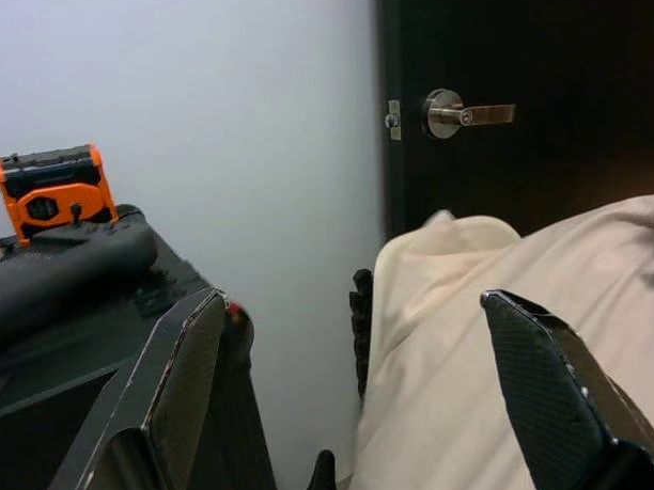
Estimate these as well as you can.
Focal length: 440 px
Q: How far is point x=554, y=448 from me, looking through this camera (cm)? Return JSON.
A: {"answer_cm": 7.7}
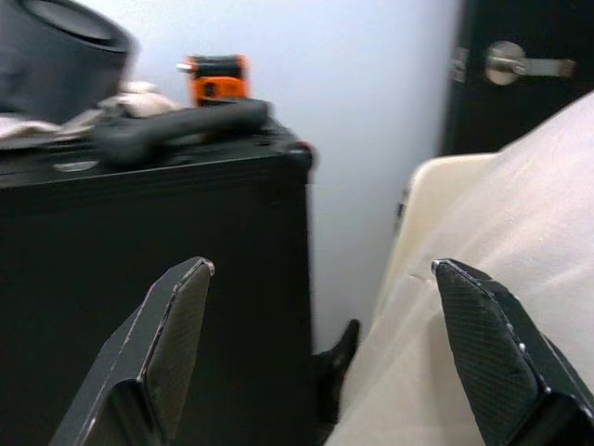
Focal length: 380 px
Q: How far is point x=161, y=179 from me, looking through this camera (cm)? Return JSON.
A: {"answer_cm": 33.5}
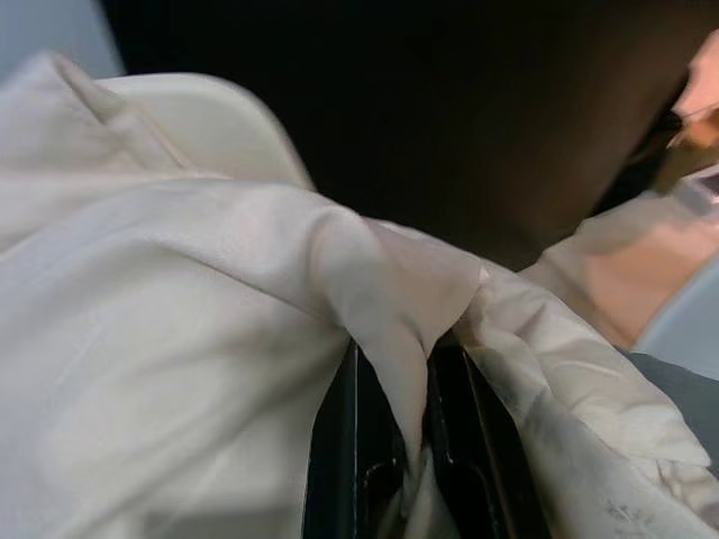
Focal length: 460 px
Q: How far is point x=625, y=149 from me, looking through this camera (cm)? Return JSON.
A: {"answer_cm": 88.6}
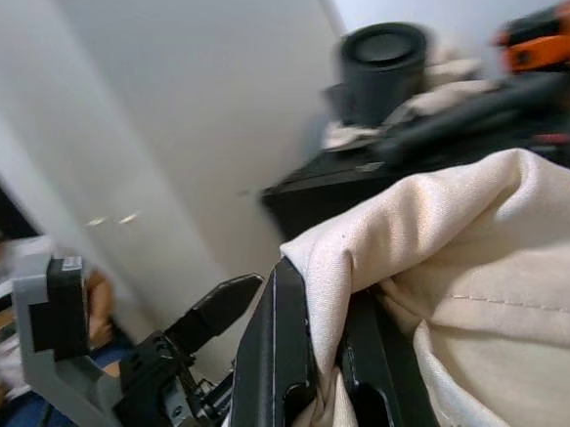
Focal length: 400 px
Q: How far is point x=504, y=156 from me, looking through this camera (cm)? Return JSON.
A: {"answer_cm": 9.1}
